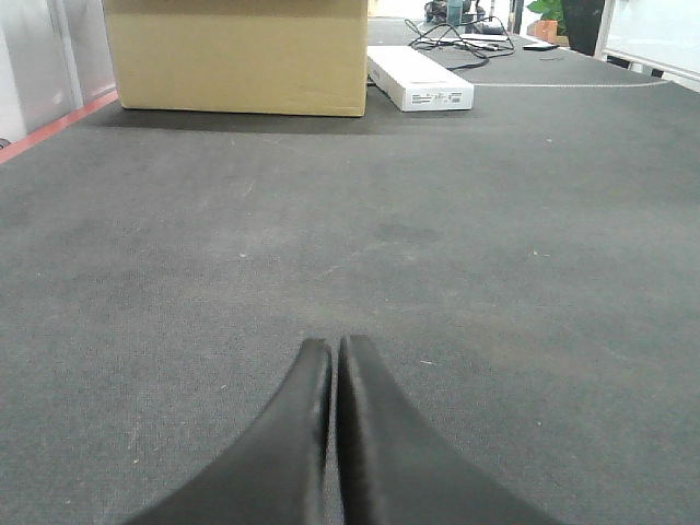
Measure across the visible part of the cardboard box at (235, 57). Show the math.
Physical size ≈ 44.7 cm
Opposite edges: (113, 57), (365, 57)
Apparent size = 365 - 113 = 252 px
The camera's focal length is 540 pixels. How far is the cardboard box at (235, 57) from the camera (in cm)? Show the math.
Distance = focal length * physical size / apparent size = 540 * 44.7 / 252 = 95.8 cm
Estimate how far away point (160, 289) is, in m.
0.457
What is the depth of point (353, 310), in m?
0.430
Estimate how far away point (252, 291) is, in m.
0.455
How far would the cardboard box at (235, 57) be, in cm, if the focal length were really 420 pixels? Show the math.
Distance = focal length * physical size / apparent size = 420 * 44.7 / 252 = 74.5 cm
